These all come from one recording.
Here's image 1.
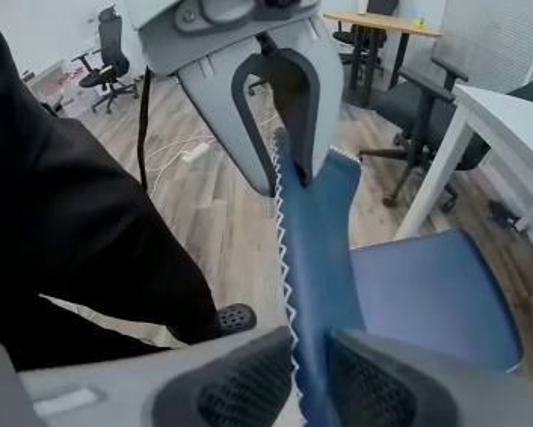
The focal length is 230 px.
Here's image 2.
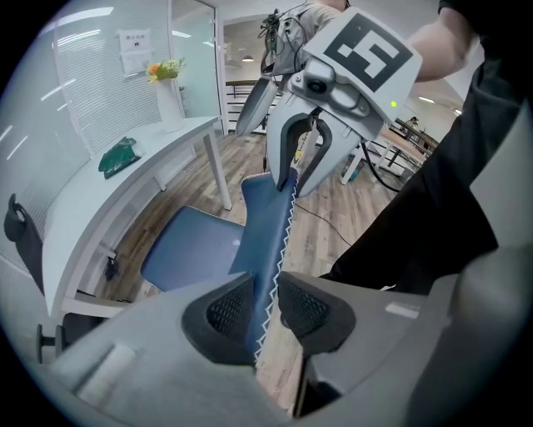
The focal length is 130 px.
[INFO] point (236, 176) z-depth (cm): 142.8
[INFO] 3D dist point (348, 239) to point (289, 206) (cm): 114.0
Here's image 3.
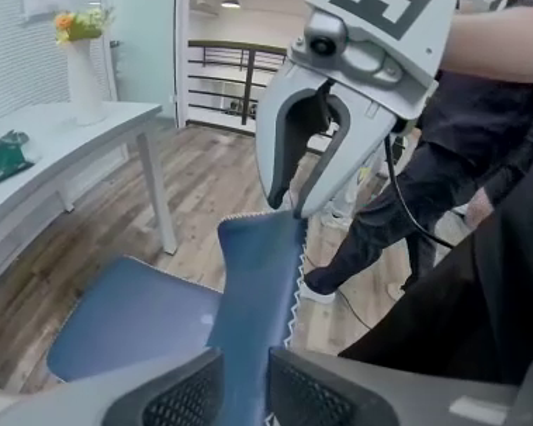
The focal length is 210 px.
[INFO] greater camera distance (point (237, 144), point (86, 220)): point (237, 144)
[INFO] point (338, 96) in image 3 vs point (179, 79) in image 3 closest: point (338, 96) in image 3
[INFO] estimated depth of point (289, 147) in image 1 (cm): 17.4
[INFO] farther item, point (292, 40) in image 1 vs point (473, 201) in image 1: point (473, 201) in image 1
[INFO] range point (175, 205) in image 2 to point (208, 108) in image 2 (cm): 183.6
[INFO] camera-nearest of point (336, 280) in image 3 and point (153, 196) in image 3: point (153, 196) in image 3
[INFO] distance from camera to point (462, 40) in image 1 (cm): 110.4
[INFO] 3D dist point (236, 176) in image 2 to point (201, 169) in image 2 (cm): 51.8
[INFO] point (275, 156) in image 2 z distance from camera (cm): 14.2
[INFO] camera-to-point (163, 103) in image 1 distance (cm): 223.8
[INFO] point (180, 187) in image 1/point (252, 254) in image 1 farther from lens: point (180, 187) in image 1
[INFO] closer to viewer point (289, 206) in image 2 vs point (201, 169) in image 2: point (289, 206) in image 2
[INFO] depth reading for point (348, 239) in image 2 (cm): 98.7
